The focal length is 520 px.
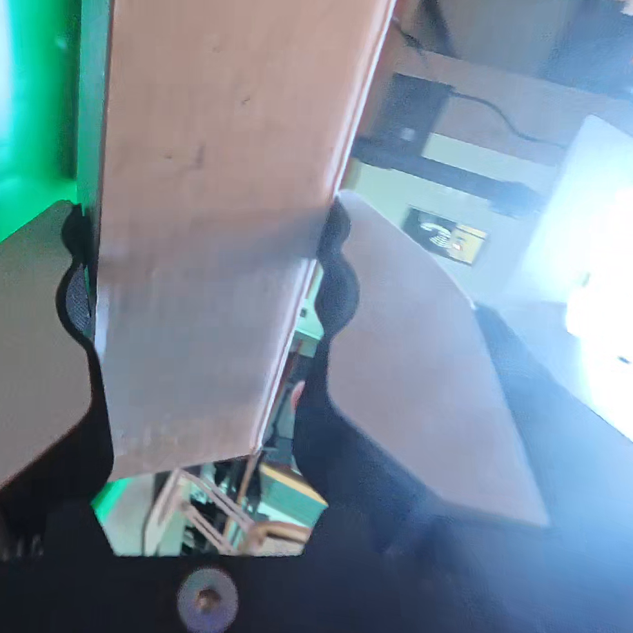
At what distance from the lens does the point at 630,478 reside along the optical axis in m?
0.078

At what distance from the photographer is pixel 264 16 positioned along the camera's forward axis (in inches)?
3.31

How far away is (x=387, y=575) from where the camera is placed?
0.192 feet

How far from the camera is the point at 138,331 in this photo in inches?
4.51

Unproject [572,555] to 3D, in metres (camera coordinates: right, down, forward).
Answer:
(0.026, 0.025, 0.069)

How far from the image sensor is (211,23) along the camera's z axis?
0.081m

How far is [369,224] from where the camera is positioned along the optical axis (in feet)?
0.381

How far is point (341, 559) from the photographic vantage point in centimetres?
6.0

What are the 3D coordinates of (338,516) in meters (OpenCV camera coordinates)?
(0.001, 0.022, 0.066)

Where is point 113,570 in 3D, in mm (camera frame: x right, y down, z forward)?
(-21, 25, 53)

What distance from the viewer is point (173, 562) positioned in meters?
0.055

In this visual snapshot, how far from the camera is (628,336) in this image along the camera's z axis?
1.709 ft
